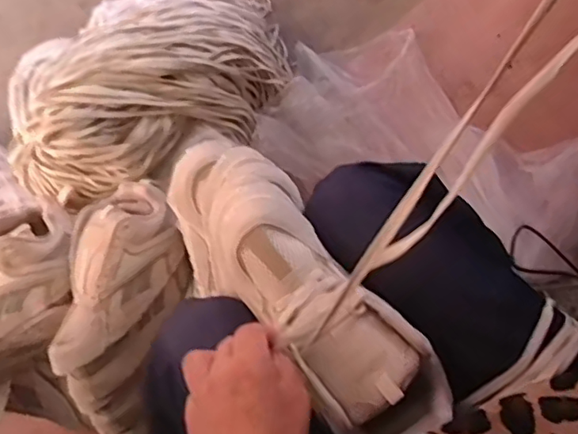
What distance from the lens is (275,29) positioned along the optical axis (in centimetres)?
111.8

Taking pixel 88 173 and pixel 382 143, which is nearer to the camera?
pixel 88 173

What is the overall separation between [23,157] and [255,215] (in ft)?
1.414

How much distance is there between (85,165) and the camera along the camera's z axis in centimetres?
76.0

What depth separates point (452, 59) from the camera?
103.6cm

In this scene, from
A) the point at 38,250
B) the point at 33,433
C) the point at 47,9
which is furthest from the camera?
the point at 47,9

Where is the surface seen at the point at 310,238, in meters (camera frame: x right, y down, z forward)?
(0.021, 0.018, 0.477)

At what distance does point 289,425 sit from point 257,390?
29 millimetres

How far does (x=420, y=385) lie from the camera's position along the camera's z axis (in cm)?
45.1

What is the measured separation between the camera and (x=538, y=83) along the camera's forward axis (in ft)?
0.850

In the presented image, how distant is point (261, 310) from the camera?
0.467m

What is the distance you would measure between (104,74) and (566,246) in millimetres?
758

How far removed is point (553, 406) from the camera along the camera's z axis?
1.208 ft

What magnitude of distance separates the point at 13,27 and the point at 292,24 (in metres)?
0.587

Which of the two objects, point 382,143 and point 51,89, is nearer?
point 51,89

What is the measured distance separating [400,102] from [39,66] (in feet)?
1.917

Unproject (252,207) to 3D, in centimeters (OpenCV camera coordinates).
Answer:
(-2.8, -0.9, 47.5)

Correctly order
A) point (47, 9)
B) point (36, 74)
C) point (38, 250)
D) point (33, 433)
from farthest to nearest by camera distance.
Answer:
1. point (47, 9)
2. point (33, 433)
3. point (36, 74)
4. point (38, 250)

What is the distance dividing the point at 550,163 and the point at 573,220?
0.108m

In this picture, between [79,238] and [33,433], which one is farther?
[33,433]

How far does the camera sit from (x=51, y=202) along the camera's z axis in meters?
0.755

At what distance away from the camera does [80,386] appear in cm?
72.5

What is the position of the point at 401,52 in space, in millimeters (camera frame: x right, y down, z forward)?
(210, -305, 993)
